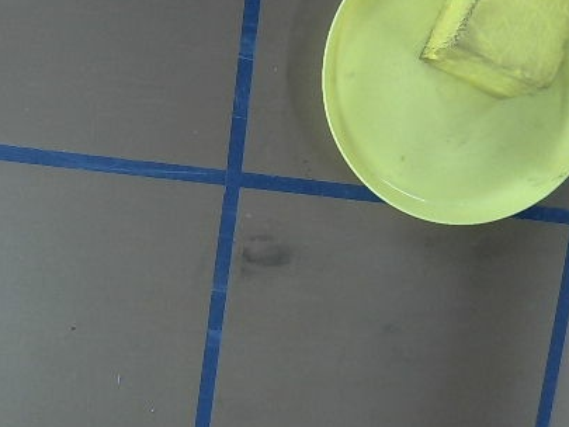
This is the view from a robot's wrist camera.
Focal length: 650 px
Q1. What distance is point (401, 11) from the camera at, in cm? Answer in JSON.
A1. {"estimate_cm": 42.1}

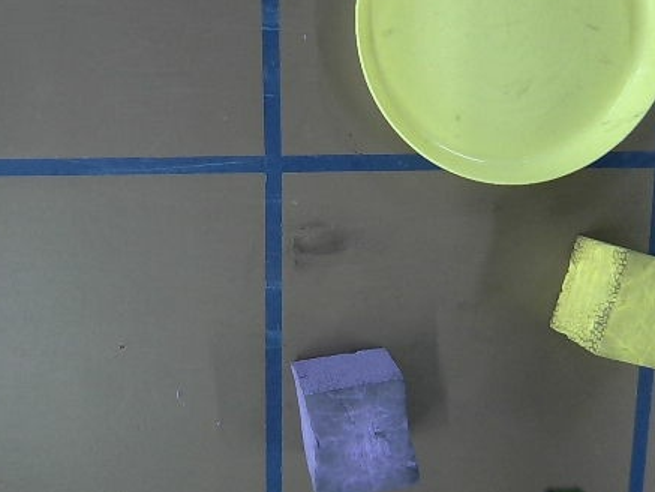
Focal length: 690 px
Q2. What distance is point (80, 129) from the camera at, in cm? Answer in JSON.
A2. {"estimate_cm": 38.7}

